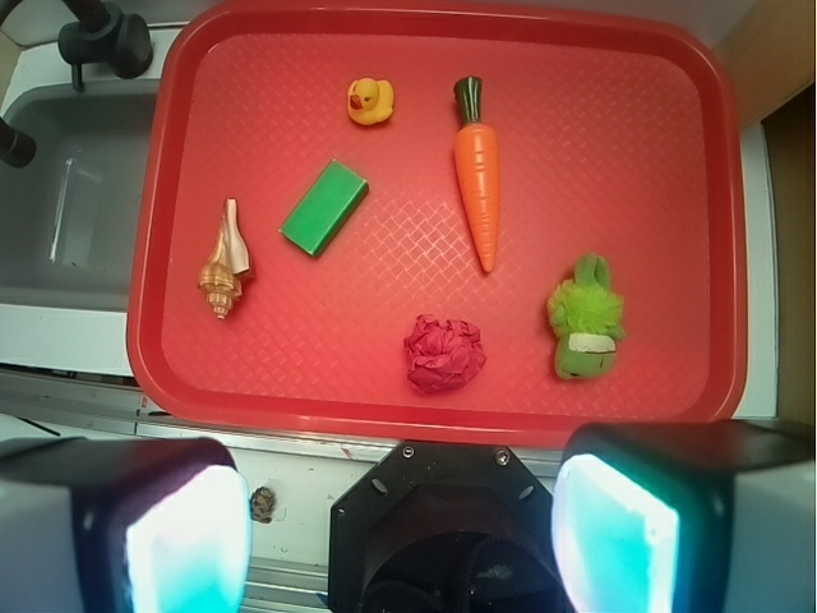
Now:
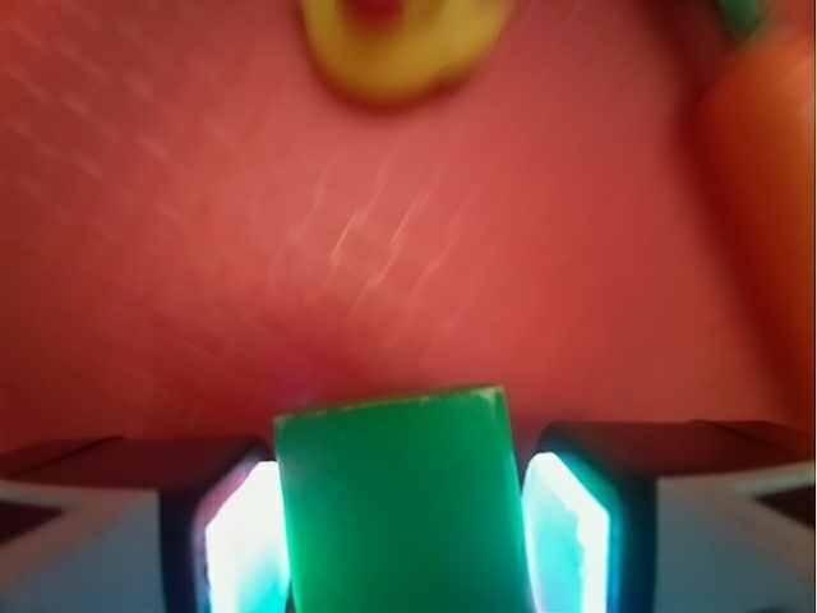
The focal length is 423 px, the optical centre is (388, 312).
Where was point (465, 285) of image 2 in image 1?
[365, 167]
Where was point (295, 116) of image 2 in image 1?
[333, 105]
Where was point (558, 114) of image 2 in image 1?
[415, 124]
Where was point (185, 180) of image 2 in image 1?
[296, 114]
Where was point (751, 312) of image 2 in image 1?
[463, 205]
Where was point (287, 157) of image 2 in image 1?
[327, 116]
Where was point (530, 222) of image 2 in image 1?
[393, 154]
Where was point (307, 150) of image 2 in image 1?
[333, 115]
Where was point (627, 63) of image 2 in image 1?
[448, 112]
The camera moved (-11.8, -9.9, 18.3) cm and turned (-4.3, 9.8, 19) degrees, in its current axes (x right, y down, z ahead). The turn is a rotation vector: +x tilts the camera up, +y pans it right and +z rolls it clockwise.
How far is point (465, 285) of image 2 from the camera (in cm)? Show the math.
In image 1: (365, 167)
Lens distortion: small
With the camera's turn undone = (365, 167) rotated by (4.3, -9.8, -19) degrees = (236, 154)
Shift in x = 236 - 465 = -229 px
Pixels from centre = 236 - 388 = -152 px
Depth = (focal length * move right - pixels from centre * move ahead) / shift = (423 * (-11.8) - (-152) * 18.3) / (-229) = (-4991.4 - (-2781.6)) / (-229) = -2209.8 / (-229) = 9.6 cm
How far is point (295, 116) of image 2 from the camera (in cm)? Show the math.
In image 1: (333, 105)
Lens distortion: small
With the camera's turn undone = (333, 105) rotated by (4.3, -9.8, -19) degrees = (177, 97)
Shift in x = 177 - 295 = -118 px
Pixels from centre = 177 - 388 = -211 px
Depth = (focal length * move right - pixels from centre * move ahead) / shift = (423 * (-11.8) - (-211) * 18.3) / (-118) = (-4991.4 - (-3861.3)) / (-118) = -1130.1 / (-118) = 9.6 cm
